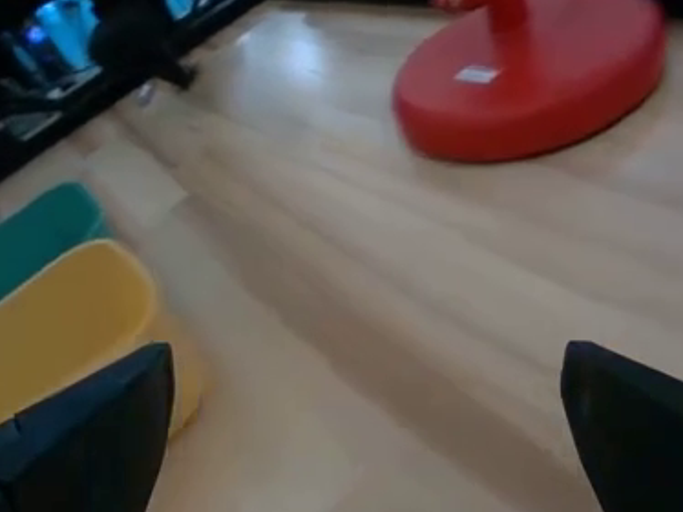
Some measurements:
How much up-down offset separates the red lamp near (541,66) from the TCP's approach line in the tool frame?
Target offset 4.3 centimeters up.
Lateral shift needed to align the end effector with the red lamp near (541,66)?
11.0 centimeters right.
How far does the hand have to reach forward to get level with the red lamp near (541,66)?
Close to 22.3 centimeters.
